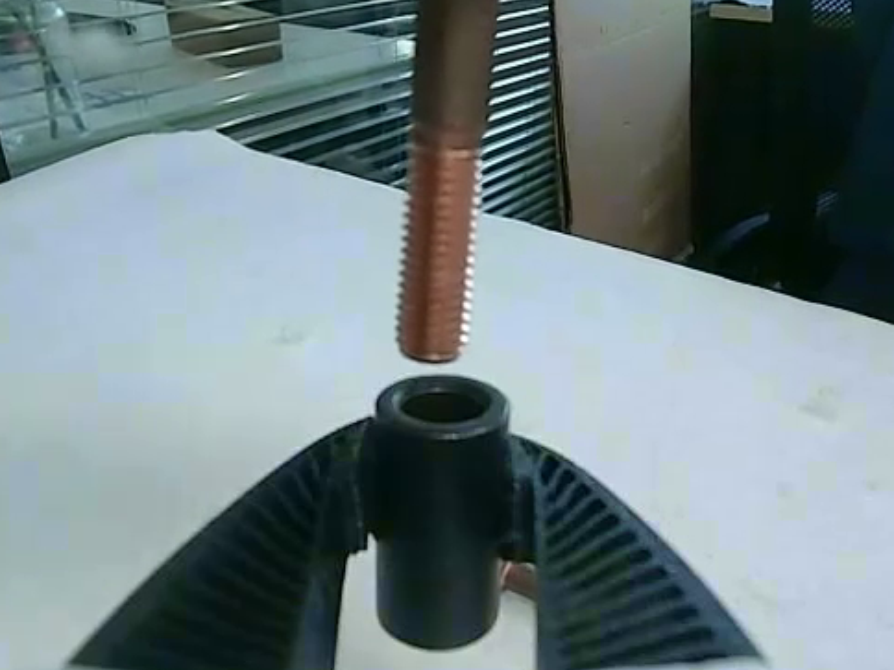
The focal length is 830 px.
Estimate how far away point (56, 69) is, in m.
0.851
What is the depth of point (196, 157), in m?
0.755
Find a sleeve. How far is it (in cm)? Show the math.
Position in the image: (440, 517)
Endpoints: (364, 513), (512, 513)
Size in the image = 512 − 364 = 148 px
Physical size ≈ 2.2 cm
Depth = focal length × physical size ÷ size in the image = 830 × 2.2 ÷ 148 = 12.3 cm
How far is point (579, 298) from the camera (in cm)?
47.9
